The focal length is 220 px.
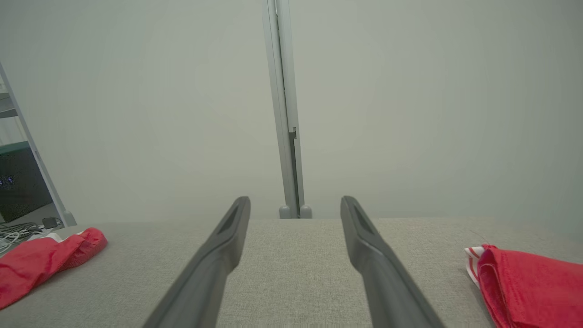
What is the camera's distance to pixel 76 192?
913 mm

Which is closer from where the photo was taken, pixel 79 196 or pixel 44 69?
pixel 44 69

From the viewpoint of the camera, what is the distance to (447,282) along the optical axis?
0.25 m

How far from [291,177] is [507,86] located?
2.060 feet

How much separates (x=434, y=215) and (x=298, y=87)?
57.8cm

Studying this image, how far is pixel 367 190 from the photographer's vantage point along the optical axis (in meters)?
0.72

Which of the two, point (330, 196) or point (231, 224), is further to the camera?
point (330, 196)

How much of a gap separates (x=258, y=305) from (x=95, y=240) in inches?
13.08

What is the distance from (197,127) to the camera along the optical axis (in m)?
0.73

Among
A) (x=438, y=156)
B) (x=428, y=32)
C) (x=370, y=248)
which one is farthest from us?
(x=438, y=156)

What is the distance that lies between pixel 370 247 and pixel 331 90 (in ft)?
2.03

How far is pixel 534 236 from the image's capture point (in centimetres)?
32.7

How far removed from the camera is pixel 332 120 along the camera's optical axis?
0.65 m

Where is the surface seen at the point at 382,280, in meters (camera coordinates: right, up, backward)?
(0.027, -0.029, -0.066)

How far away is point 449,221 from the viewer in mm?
391

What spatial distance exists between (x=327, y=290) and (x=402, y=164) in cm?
53.3

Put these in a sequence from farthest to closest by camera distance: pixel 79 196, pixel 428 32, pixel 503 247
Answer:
pixel 79 196
pixel 428 32
pixel 503 247

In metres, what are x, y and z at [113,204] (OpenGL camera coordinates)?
(-0.723, -0.093, -0.905)

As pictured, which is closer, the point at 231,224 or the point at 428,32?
the point at 231,224

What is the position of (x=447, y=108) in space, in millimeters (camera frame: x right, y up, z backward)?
(419, 196, -594)

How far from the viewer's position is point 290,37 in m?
0.59

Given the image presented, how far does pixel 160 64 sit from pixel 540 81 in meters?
1.04

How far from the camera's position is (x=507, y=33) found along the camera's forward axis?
50.9 centimetres
